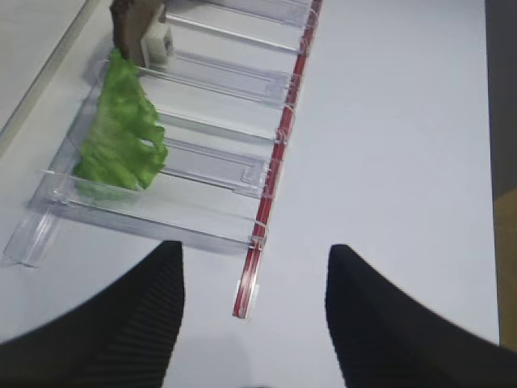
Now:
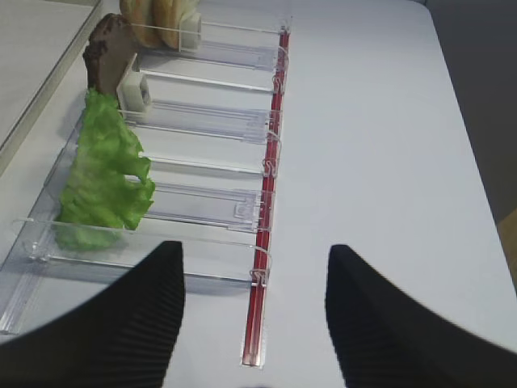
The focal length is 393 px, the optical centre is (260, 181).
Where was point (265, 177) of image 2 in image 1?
[276, 144]
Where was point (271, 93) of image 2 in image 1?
[295, 53]
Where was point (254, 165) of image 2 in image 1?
[267, 130]
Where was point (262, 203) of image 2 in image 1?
[269, 170]
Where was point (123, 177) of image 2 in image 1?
[139, 140]
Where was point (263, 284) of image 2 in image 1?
[260, 248]
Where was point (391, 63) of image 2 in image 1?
[427, 31]
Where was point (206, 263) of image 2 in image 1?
[210, 223]
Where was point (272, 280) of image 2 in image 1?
[268, 246]
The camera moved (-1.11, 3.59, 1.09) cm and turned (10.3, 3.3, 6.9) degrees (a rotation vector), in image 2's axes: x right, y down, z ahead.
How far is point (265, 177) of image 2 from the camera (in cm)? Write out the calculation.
Same point in image 1: (276, 144)
Lens distortion: small
Corrected for the turn = (276, 144) rotated by (-10.3, -3.3, -6.9) degrees = (253, 214)
Disparity in y = 214 - 177 = 37 px
Pixels from centre = 214 - 181 = 33 px
Depth = (focal length · move down - pixels from centre · move ahead) / disparity = (393 · 3.59 - 33 · 1.09) / 37 = (1410.87 - 35.97) / 37 = 1374.9 / 37 = 37.2 cm
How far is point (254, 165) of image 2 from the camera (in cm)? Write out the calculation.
Same point in image 1: (267, 130)
Lens distortion: small
Corrected for the turn = (267, 130) rotated by (-10.3, -3.3, -6.9) degrees = (242, 202)
Disparity in y = 202 - 165 = 37 px
Pixels from centre = 202 - 181 = 21 px
Depth = (focal length · move down - pixels from centre · move ahead) / disparity = (393 · 3.59 - 21 · 1.09) / 37 = (1410.87 - 22.89) / 37 = 1387.98 / 37 = 37.5 cm
